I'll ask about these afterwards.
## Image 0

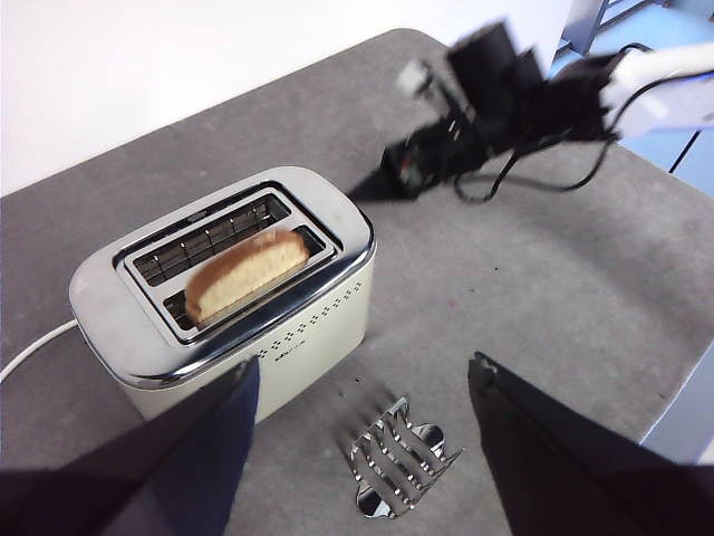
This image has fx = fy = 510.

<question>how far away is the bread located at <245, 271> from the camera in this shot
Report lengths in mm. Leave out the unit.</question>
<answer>392</answer>
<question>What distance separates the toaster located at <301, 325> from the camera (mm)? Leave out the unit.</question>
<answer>434</answer>
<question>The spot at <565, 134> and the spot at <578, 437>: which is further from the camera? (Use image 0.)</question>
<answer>spot at <565, 134></answer>
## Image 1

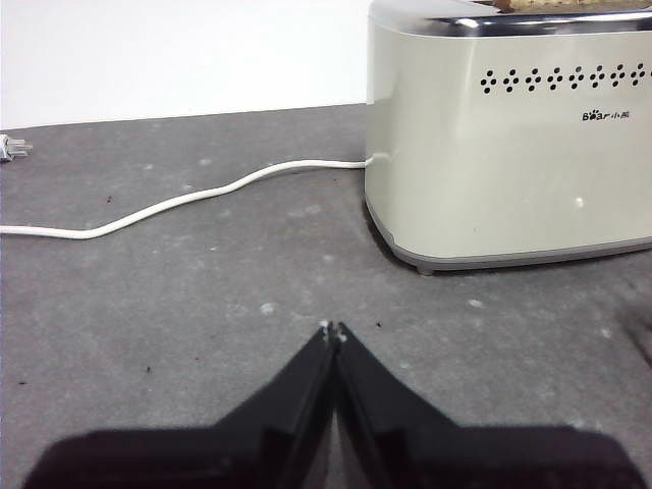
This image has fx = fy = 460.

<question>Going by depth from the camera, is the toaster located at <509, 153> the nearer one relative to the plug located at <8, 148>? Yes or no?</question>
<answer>Yes</answer>
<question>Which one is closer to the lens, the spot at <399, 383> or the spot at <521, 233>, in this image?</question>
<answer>spot at <399, 383></answer>
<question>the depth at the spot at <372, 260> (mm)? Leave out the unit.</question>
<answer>375</answer>
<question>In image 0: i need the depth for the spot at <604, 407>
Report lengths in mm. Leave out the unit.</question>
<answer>568</answer>
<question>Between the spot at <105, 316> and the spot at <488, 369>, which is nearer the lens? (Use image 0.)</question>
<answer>spot at <488, 369></answer>
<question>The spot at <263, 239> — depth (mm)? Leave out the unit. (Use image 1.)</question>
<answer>405</answer>
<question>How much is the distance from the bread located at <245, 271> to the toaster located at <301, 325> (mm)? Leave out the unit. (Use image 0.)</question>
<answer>73</answer>
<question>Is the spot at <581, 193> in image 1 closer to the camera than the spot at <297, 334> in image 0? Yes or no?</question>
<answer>Yes</answer>
